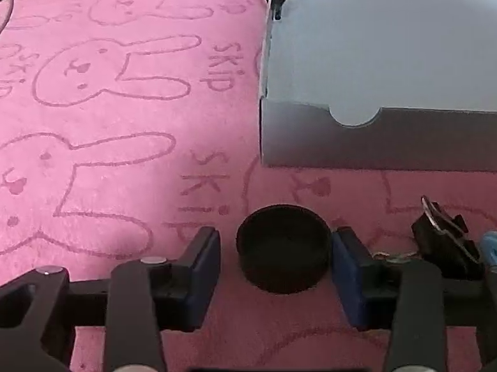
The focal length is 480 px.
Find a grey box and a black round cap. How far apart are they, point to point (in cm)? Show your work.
Grey box: at (398, 60), depth ≈ 28.2 cm
Black round cap: at (281, 242), depth ≈ 16.0 cm
Offset in the image plane ≈ 10.7 cm
Depth offset = 28.2 - 16.0 = 12.2 cm
Distance = √(offset in the image plane² + depth offset²) = √(10.7² + 12.2²) = 16.2 cm
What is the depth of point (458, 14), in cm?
33.8
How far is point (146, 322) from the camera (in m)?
0.074
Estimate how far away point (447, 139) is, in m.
0.194
